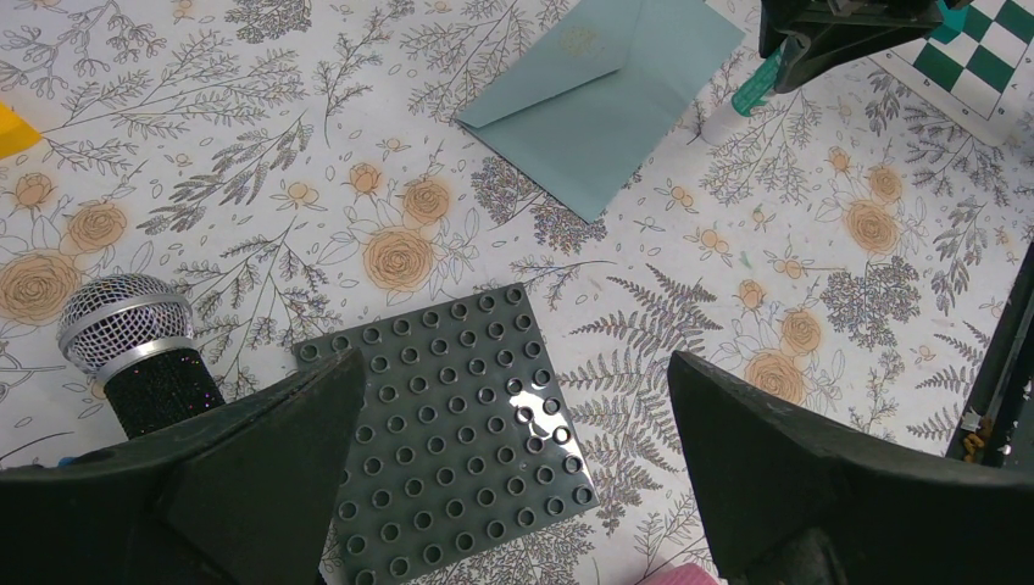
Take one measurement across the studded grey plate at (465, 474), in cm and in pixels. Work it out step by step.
True size ≈ 12.5 cm
Opposite edges: (410, 314), (475, 552)
Apparent size = √((475 - 410)² + (552 - 314)²) = 247 px
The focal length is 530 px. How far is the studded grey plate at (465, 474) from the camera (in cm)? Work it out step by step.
Distance from the camera = focal length × true size / apparent size = 530 × 12.5 / 247 = 26.8 cm
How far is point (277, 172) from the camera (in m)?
0.306
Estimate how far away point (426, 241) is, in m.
0.309
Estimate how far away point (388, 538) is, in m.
0.250
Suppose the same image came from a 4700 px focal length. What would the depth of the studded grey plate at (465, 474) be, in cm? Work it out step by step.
Distance from the camera = focal length × true size / apparent size = 4700 × 12.5 / 247 = 237.9 cm
